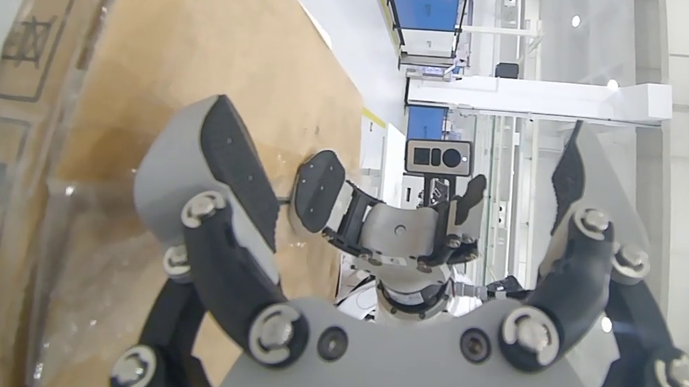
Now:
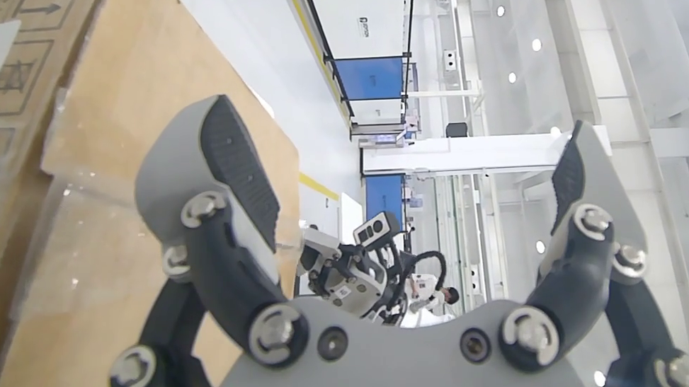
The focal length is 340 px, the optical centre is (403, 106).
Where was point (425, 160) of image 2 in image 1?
[470, 97]
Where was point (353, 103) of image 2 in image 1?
[405, 32]
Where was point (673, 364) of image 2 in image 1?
on the gripper
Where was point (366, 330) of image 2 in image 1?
on the gripper
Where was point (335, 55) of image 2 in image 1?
out of view
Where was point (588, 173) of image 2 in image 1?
on the gripper
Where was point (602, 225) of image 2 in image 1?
on the gripper
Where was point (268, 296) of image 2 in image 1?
on the gripper
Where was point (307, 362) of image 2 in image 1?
on the gripper
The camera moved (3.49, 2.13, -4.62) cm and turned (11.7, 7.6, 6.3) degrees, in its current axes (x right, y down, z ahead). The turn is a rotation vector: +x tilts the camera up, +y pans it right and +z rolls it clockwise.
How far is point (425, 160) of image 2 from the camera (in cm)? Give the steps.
Same point in image 1: (470, 97)
Lens distortion: small
Corrected for the turn = (470, 97) rotated by (-11.7, -7.6, -6.3) degrees = (427, 162)
Disparity in x = 427 − 425 = 2 px, too small to triangulate
Depth ≈ 580.8 cm
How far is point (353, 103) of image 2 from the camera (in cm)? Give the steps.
Same point in image 1: (405, 32)
Lens distortion: small
Corrected for the turn = (405, 32) rotated by (-11.7, -7.6, -6.3) degrees = (356, 105)
Disparity in x = 356 − 353 = 3 px, too small to triangulate
Depth ≈ 551.3 cm
